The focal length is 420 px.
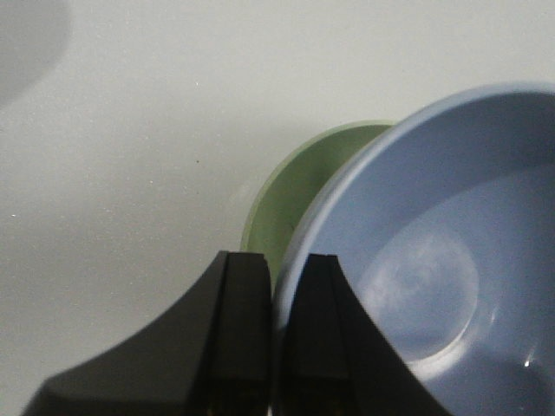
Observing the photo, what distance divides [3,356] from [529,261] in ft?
0.821

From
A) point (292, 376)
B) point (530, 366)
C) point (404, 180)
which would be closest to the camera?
point (292, 376)

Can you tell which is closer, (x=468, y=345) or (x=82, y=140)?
(x=468, y=345)

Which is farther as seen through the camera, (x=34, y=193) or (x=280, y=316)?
(x=34, y=193)

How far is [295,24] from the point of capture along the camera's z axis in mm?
255

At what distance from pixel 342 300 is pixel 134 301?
17.1 centimetres

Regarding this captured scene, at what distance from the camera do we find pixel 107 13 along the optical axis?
9.36 inches

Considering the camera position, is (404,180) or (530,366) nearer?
(404,180)

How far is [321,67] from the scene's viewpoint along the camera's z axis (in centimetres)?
25.6

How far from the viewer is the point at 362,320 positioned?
88 millimetres

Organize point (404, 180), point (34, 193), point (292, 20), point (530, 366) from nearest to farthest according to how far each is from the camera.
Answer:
point (404, 180)
point (530, 366)
point (34, 193)
point (292, 20)

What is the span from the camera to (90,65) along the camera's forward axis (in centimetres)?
23.5

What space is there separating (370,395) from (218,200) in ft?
0.605

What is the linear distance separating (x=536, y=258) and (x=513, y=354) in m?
0.038

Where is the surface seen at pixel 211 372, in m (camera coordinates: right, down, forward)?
(-0.011, 0.031, 0.072)

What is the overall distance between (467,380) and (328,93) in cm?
16.6

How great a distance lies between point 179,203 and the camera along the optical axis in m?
0.240

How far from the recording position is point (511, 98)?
0.125 metres

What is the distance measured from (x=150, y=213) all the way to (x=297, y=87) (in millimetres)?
112

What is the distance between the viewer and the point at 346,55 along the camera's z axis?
0.852 ft

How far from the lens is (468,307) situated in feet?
0.547

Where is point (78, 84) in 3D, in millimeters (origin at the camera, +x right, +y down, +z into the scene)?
(-109, -57, 233)

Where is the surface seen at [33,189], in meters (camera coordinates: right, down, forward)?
(-0.129, 0.000, 0.227)
